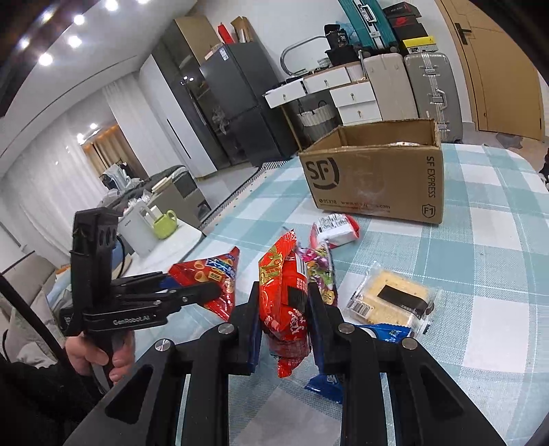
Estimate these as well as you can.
spatial distance the surface at column 306, row 66 to the surface at column 117, row 141 - 394 cm.
less depth (the red cookie packet at column 284, row 308 vs the surface at column 173, row 300) - The red cookie packet at column 284, row 308.
measured depth of the surface at column 117, row 141 - 301 cm.
lens-to-surface at column 306, row 66 distance - 175 cm.
the red cookie packet at column 284, row 308 → the surface at column 342, row 280 length - 17 cm.
farther of the surface at column 342, row 280 and the surface at column 171, row 103 - The surface at column 171, row 103.
depth of the surface at column 319, row 245 - 27 cm.
the surface at column 156, row 304 depth - 18 cm.
